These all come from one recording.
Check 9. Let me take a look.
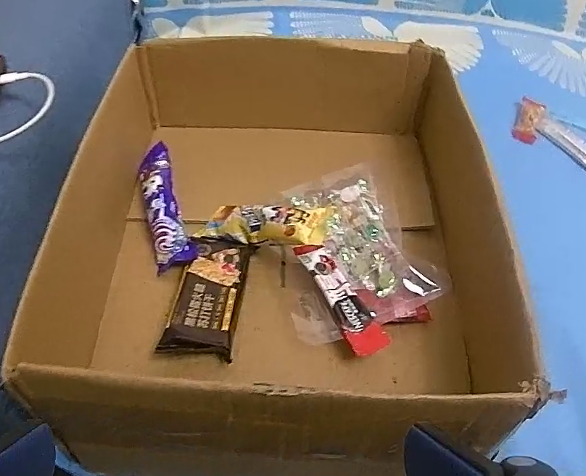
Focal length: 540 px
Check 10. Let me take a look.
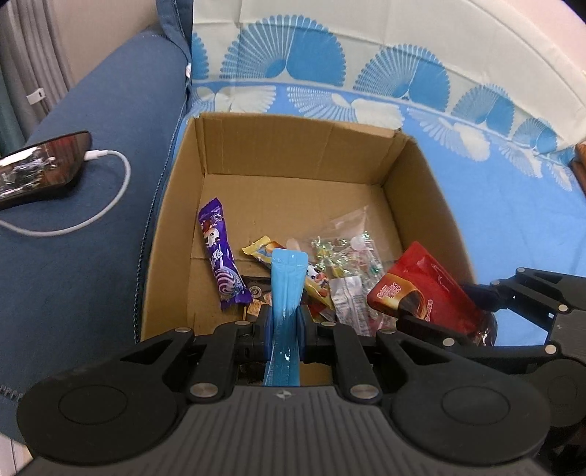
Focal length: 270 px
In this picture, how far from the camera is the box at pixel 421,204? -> 12.0 inches
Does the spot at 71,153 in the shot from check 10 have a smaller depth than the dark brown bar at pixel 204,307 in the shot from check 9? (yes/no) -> yes
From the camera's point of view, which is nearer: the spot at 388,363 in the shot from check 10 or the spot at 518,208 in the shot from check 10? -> the spot at 388,363 in the shot from check 10
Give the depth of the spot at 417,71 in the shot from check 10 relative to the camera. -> 19.9 inches
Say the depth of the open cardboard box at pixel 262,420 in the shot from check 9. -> 10.2 inches
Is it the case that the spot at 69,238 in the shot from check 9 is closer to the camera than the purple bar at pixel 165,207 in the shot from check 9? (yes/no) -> yes
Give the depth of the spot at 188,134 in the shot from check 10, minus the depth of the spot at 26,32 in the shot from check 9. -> -7.9 inches
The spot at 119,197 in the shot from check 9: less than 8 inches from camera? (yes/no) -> no
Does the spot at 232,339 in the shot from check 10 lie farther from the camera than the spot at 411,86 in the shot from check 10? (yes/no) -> no
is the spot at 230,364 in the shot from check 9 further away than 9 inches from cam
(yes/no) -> yes
